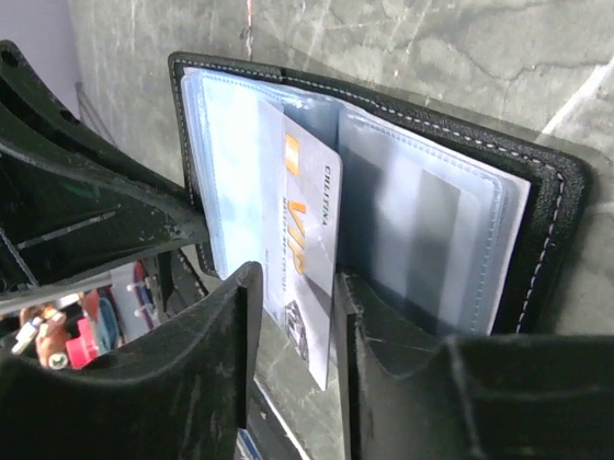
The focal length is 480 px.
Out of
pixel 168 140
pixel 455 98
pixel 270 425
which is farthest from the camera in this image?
pixel 168 140

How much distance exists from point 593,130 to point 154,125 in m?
0.312

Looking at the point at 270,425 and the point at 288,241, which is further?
the point at 270,425

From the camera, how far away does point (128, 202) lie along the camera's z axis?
0.671 feet

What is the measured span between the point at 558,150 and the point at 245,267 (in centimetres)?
8.7

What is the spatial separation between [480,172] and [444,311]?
0.119ft

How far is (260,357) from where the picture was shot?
25.8 cm

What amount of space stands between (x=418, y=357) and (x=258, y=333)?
7.7 centimetres

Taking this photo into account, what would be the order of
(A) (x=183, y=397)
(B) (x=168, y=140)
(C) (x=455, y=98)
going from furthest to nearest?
(B) (x=168, y=140), (C) (x=455, y=98), (A) (x=183, y=397)

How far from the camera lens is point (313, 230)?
0.142 m

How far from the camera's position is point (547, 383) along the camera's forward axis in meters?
0.032

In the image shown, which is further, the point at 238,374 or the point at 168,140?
the point at 168,140

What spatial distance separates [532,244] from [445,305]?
0.028 m

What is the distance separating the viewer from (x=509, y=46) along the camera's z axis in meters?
0.091

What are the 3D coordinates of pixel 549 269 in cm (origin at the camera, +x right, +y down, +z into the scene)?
(4.7, 0.8, 9.0)

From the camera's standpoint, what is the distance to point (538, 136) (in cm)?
9.0

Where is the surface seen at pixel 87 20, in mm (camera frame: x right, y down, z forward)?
(-225, -215, 482)

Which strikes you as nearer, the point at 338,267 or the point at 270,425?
the point at 338,267

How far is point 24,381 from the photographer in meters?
0.038

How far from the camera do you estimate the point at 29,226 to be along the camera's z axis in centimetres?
20.5

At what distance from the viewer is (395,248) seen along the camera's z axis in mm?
124

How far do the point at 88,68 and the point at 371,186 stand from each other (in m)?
0.522

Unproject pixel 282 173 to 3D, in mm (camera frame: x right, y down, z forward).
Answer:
(-8, -18, 148)
